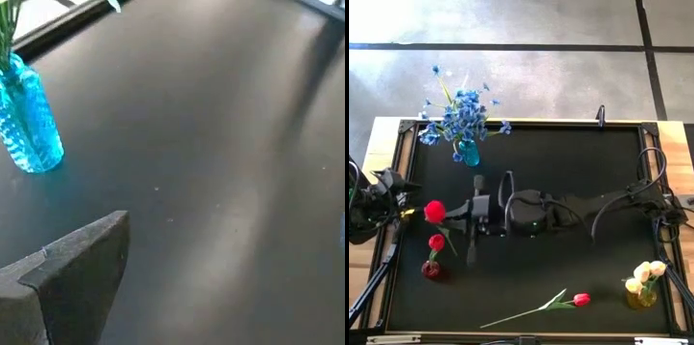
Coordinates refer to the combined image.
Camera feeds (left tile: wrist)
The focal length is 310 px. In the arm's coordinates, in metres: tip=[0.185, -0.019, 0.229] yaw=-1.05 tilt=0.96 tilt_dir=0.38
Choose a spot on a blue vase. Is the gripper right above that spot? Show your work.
Blue vase: pixel (21, 112)
Spot straight below the gripper: (173, 327)
Error right in the image ≈ -0.163 m
Error up in the image ≈ 0.165 m
Image right, in the arm's axes = (cos(yaw), sin(yaw)) = (cos(-1.05), sin(-1.05)) = (0.498, -0.867)
Image up, in the arm's axes = (-sin(yaw), cos(yaw)) = (0.867, 0.498)
Move = error right × image right + error up × image up = -0.163 × (0.498, -0.867) + 0.165 × (0.867, 0.498) = (0.062, 0.223) m
New position = tip + move = (0.185, -0.019) + (0.062, 0.223) = (0.247, 0.204) m
Length of the move = √(0.062² + 0.223²) = 0.231 m
Lined up (within 0.02 m)? 0.231 ≥ 0.02, so no
